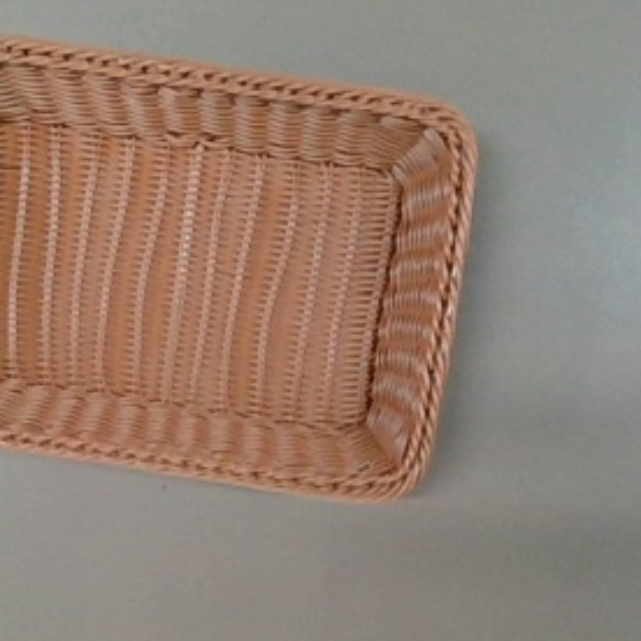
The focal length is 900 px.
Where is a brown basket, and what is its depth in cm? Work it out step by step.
Location: (179, 268)
Opposite edges: (142, 466), (202, 67)
Apparent size = sqrt((202 - 142)^2 + (466 - 67)^2) = 403 px
Physical size ≈ 24.2 cm
Distance = focal length * physical size / apparent size = 900 * 24.2 / 403 = 54.0 cm
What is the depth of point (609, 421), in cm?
61.0
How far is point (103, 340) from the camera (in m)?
0.608
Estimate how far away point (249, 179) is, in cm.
59.1
